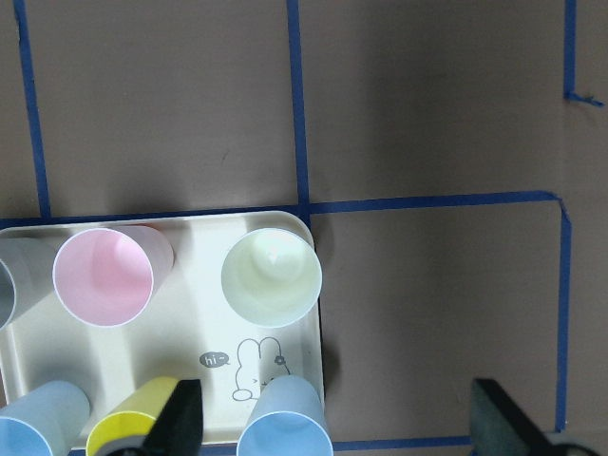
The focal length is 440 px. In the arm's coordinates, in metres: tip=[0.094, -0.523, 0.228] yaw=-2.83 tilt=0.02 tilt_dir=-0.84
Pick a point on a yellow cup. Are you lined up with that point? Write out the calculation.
Yellow cup: pixel (148, 401)
Spot straight below the gripper: (324, 265)
Error right in the image ≈ -0.150 m
Error up in the image ≈ -0.103 m
Image right, in the arm's axes = (cos(yaw), sin(yaw)) = (cos(-2.83), sin(-2.83)) = (-0.952, -0.307)
Image up, in the arm's axes = (-sin(yaw), cos(yaw)) = (0.307, -0.952)
Move = error right · image right + error up · image up = -0.150 · (-0.952, -0.307) + (-0.103) · (0.307, -0.952) = (0.111, 0.144) m
Goal = tip + move = (0.094, -0.523) + (0.111, 0.144) = (0.205, -0.379) m
Distance to move = √(0.111² + 0.144²) = 0.182 m
Lined up (within 0.02 m)? 0.182 ≥ 0.02, so no
